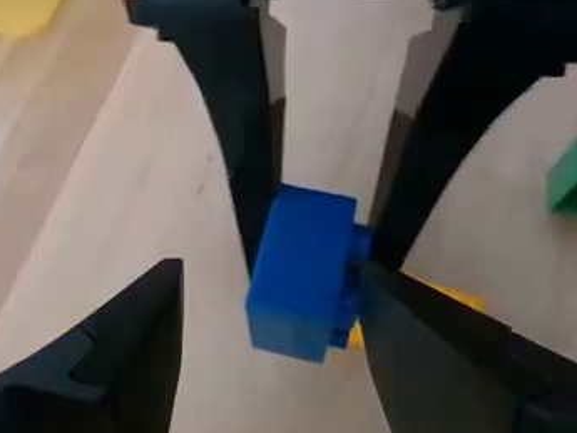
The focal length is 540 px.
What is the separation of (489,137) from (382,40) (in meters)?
0.08

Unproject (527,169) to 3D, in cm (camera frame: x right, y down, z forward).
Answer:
(10.7, -2.2, 26.3)

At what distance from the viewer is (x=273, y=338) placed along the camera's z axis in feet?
0.42

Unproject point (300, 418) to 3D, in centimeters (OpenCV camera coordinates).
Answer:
(0.4, 8.4, 23.1)

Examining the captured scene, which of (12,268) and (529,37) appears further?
(12,268)

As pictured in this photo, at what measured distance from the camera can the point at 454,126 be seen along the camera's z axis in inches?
4.68

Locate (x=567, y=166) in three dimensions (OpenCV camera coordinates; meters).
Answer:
(0.112, -0.021, 0.238)

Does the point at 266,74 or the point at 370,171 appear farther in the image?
the point at 370,171

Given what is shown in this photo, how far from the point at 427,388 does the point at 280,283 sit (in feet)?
0.15

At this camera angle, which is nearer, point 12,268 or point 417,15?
point 12,268

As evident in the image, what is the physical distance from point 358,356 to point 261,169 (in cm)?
13.6

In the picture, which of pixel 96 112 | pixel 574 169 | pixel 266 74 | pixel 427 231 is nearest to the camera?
pixel 266 74

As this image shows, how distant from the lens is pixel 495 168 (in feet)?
0.87

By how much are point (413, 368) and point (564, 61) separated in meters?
0.06

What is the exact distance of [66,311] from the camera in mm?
253

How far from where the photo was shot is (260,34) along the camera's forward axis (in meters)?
0.11

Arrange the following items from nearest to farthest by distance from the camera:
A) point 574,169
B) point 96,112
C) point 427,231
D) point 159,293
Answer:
point 159,293
point 574,169
point 427,231
point 96,112

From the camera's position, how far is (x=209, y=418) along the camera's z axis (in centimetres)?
23.3

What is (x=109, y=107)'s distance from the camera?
0.29m

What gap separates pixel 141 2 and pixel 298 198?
5.6cm

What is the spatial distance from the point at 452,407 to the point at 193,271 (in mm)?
193

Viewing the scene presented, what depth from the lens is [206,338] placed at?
24.5 cm

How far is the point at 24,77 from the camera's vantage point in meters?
0.31
